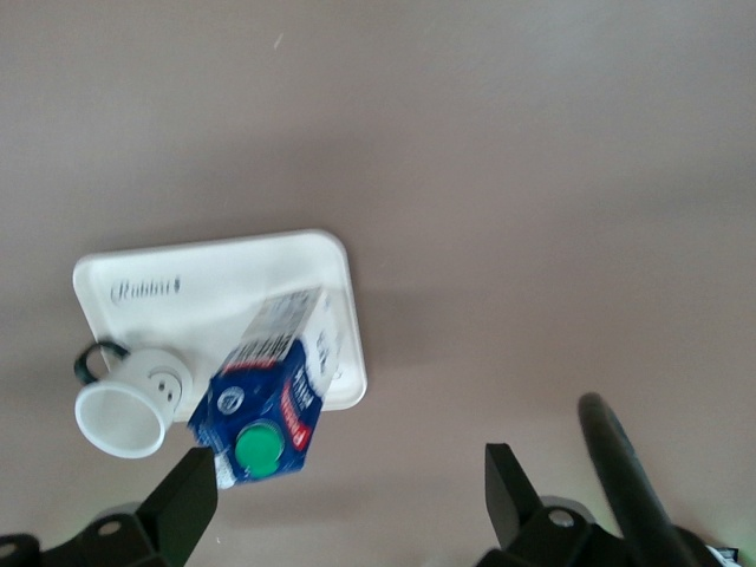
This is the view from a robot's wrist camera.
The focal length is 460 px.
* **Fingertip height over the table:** 334 millimeters
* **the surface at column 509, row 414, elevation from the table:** 0 millimeters
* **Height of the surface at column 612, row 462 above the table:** 368 millimeters
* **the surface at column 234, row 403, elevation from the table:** 189 millimeters
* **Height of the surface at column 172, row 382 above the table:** 47 millimeters
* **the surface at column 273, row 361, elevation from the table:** 147 millimeters
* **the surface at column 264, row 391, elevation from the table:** 181 millimeters
